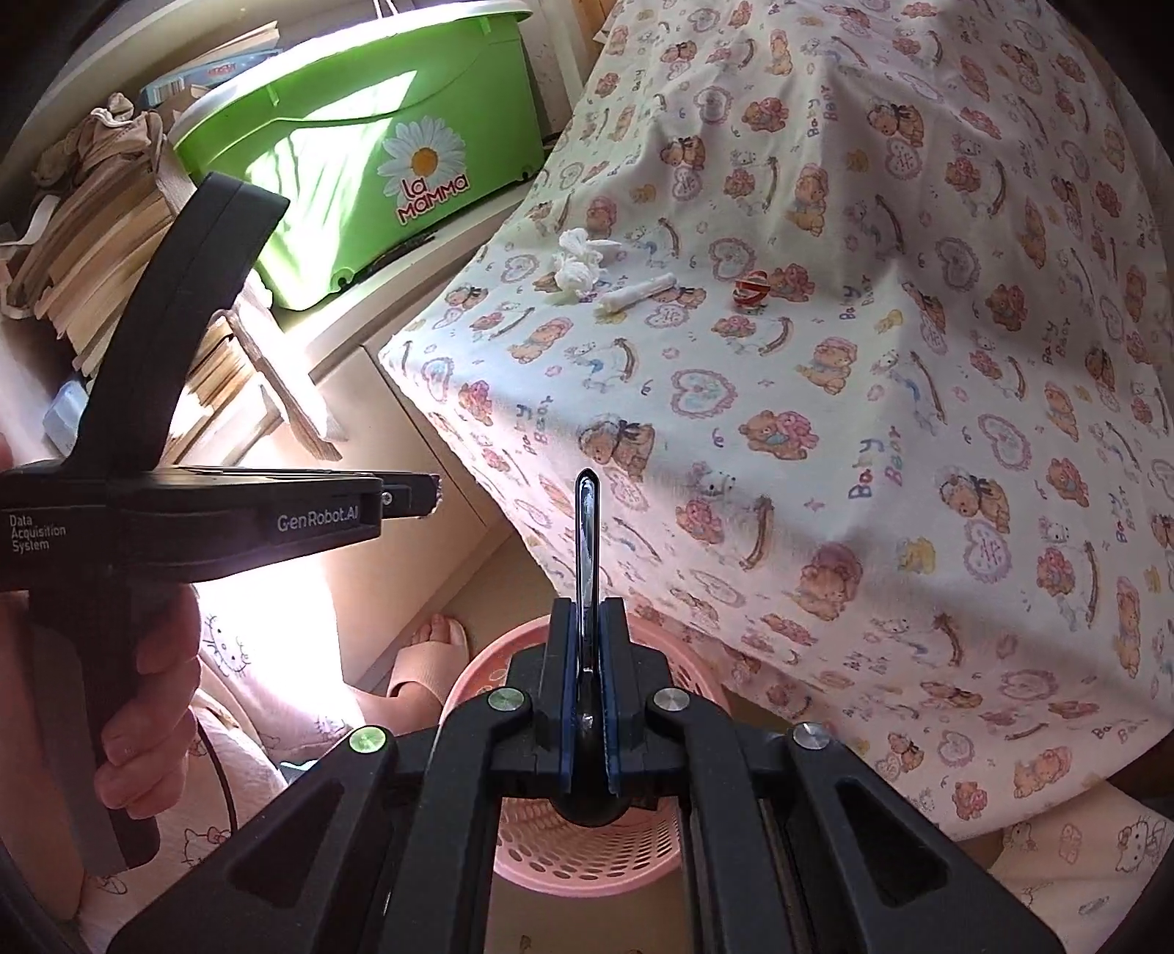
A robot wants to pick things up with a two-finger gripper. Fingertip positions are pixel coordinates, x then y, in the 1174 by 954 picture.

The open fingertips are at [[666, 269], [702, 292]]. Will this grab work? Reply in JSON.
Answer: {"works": false, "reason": "slips"}

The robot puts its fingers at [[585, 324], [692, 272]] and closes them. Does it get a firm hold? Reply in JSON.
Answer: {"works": false, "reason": "blocked"}

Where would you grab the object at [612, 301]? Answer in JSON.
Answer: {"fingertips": [[621, 285], [652, 313]]}

